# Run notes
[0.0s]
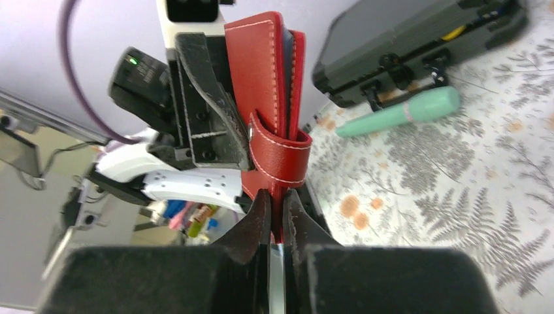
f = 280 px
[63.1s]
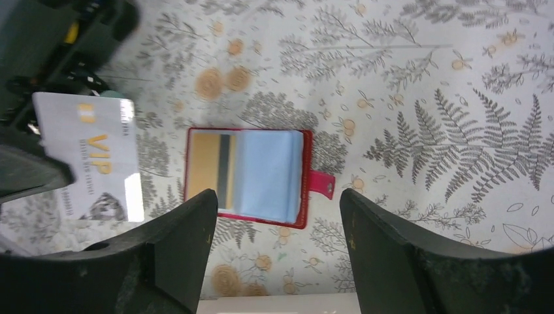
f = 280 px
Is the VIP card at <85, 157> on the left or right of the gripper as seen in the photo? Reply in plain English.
The lateral correction needed for the VIP card at <85, 157> is to the left.
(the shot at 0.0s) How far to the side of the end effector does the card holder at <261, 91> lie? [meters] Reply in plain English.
The horizontal offset in the image from the tool tip to the card holder at <261, 91> is 0.007m left.
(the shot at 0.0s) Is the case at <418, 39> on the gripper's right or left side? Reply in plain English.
The lateral correction needed for the case at <418, 39> is to the right.
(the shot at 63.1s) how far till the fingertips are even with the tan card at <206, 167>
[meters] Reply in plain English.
The along-axis distance from the fingertips to the tan card at <206, 167> works out to 0.125m.
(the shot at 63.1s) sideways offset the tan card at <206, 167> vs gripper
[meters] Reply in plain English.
The lateral offset of the tan card at <206, 167> from the gripper fingertips is 0.086m left.
